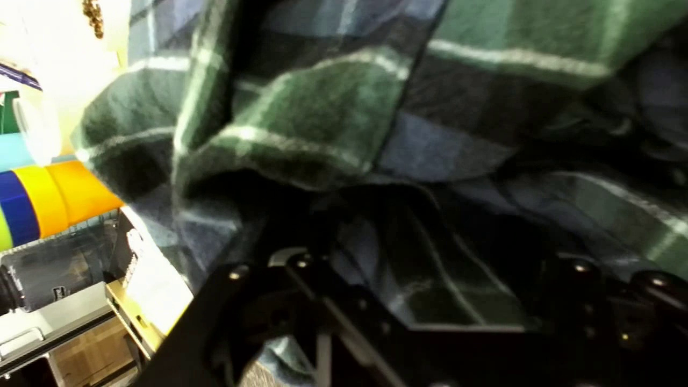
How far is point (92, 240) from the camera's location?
1.931 ft

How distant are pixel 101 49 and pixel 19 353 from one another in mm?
3556

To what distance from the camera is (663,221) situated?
11.7 centimetres

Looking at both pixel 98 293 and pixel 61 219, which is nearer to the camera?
pixel 61 219

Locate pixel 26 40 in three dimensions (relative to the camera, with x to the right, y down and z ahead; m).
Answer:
(-0.361, -0.173, 0.447)

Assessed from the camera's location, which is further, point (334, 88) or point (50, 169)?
point (50, 169)

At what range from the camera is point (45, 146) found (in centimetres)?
44.3

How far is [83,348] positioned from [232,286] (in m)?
4.348

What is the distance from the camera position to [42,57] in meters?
0.458

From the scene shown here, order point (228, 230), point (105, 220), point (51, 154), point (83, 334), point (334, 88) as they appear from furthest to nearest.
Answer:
point (83, 334) → point (105, 220) → point (51, 154) → point (228, 230) → point (334, 88)

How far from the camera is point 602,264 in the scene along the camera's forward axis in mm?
127

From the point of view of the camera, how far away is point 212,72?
0.400 ft

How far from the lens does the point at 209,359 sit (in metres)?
0.082

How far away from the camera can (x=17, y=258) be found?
1.741 feet

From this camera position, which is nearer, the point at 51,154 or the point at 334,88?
the point at 334,88

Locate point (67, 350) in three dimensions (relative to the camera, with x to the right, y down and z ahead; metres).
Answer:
(-2.394, 1.356, 3.413)

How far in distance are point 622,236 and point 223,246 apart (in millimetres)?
130

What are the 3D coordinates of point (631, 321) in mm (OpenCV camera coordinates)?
(83, 37, 114)

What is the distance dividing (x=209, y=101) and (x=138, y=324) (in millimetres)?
539

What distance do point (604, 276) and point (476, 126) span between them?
6.5cm

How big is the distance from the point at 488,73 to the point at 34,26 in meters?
0.546

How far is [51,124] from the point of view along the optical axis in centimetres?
41.7

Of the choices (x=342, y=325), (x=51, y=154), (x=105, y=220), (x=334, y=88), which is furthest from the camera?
(x=105, y=220)
